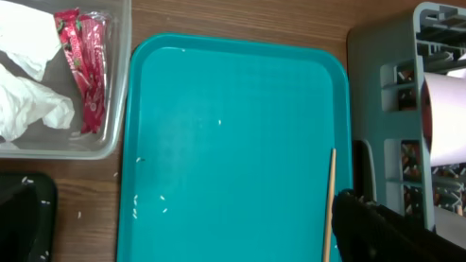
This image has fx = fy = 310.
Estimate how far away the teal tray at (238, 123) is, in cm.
41.0
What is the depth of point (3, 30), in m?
0.317
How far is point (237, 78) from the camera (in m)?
0.405
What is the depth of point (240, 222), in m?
0.376
